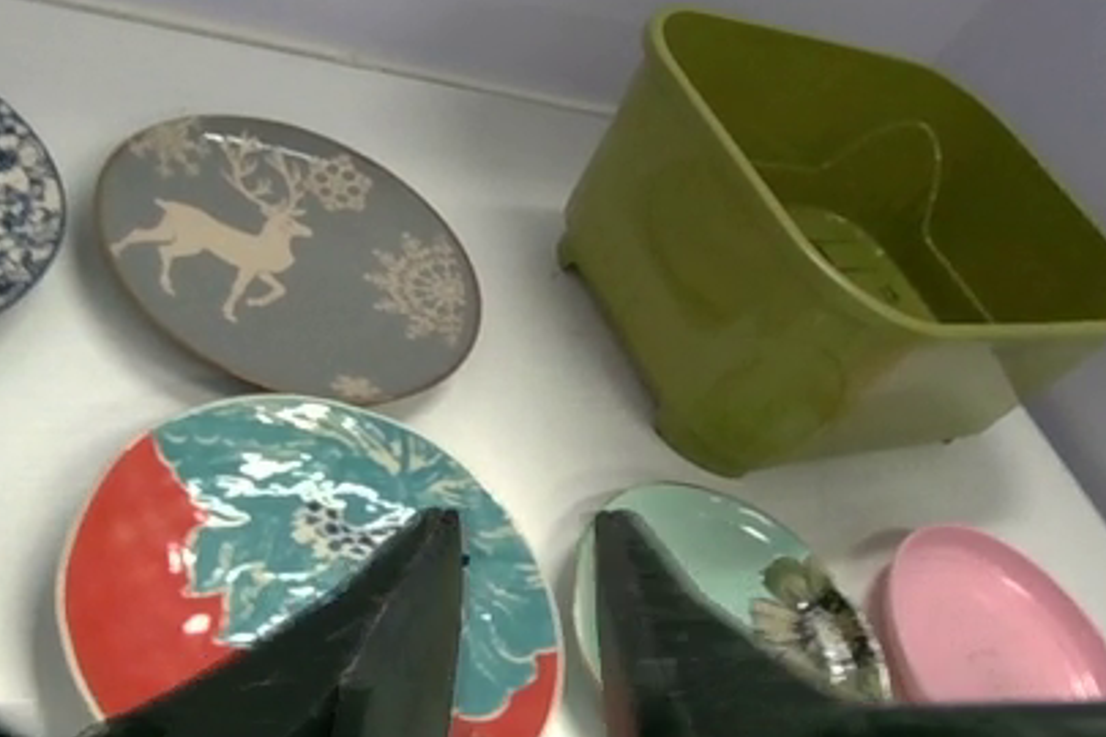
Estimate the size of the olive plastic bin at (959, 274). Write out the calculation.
Physical size ≈ 33.9 cm
Edge pixels: (678, 9), (950, 434)
Size in the image = √((950 − 678)² + (434 − 9)²) = 505 px
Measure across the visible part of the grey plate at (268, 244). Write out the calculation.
Physical size ≈ 20.9 cm
Edge pixels: (104, 168), (468, 350)
Size in the image = √((468 − 104)² + (350 − 168)²) = 407 px
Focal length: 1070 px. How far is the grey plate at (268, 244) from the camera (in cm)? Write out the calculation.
Distance = focal length × physical size / size in the image = 1070 × 20.9 / 407 = 54.9 cm
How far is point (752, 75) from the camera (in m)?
0.731
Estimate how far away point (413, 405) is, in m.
0.571
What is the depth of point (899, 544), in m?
0.705
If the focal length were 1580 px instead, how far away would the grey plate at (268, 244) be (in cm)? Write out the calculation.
Distance = focal length × physical size / size in the image = 1580 × 20.9 / 407 = 81.1 cm
